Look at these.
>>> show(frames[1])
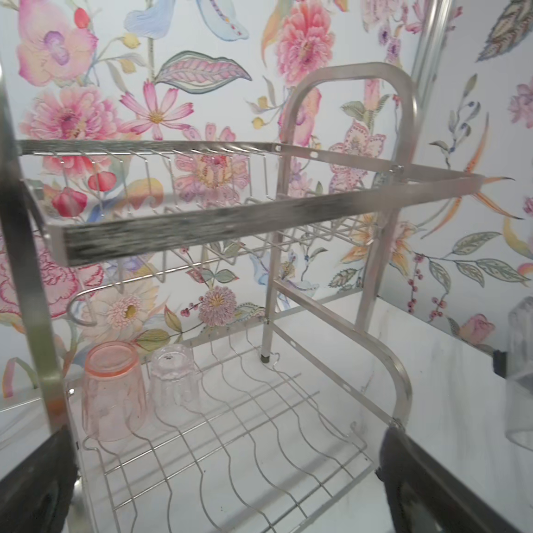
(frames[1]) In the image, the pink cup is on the left.
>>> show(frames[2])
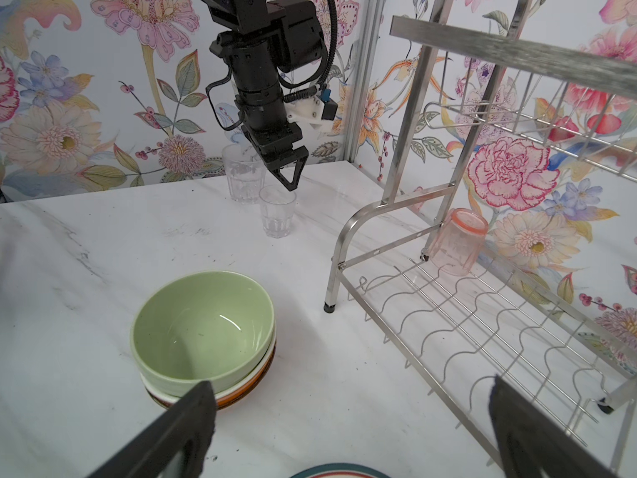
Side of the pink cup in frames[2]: right.
